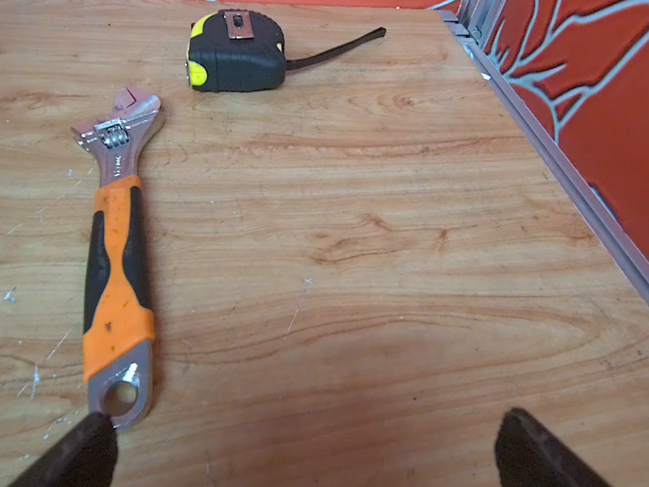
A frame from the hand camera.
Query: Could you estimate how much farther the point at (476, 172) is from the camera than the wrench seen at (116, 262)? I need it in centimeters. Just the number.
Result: 9.6
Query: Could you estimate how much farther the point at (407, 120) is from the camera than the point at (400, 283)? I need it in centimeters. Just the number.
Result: 8.8
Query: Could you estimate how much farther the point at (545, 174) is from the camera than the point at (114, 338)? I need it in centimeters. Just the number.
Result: 12.4
